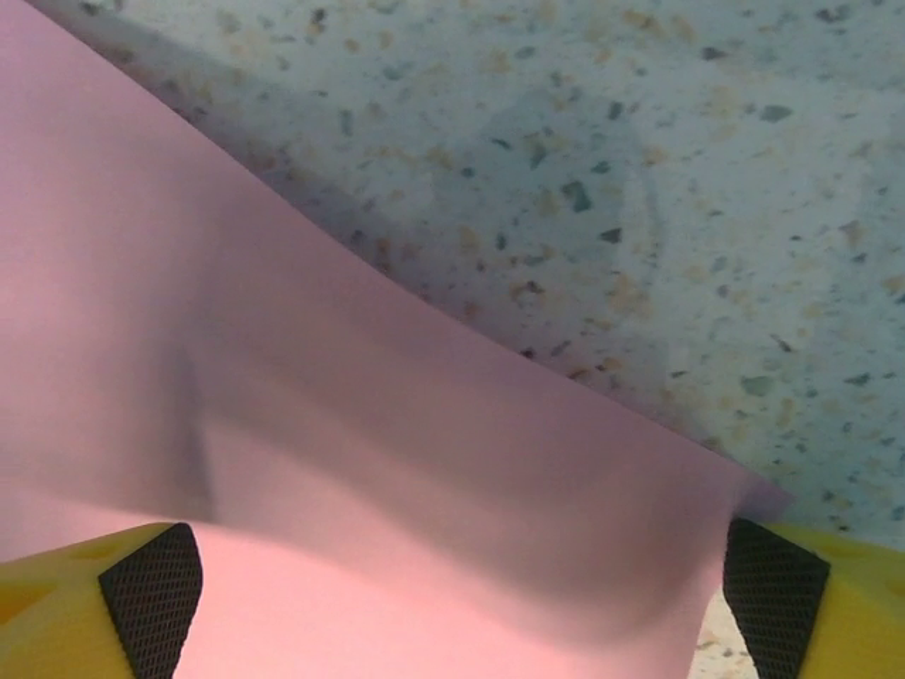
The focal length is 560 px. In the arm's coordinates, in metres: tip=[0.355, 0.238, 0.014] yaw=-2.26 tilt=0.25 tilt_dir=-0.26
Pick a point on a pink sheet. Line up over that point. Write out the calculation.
Pink sheet: pixel (208, 367)
Spot straight below the gripper: (465, 535)
Gap right in the picture ≈ -0.044 m
Gap up in the picture ≈ 0.030 m
Picture right, in the arm's axes = (cos(yaw), sin(yaw)) = (cos(-2.26), sin(-2.26)) = (-0.636, -0.772)
Picture up, in the arm's axes = (-sin(yaw), cos(yaw)) = (0.772, -0.636)
Move = gap right × picture right + gap up × picture up = -0.044 × (-0.636, -0.772) + 0.030 × (0.772, -0.636) = (0.051, 0.015) m
New position = tip + move = (0.355, 0.238) + (0.051, 0.015) = (0.406, 0.253) m
Distance to move = √(0.051² + 0.015²) = 0.053 m
Lined up before moving (within 0.02 m)? 0.053 ≥ 0.02, so no
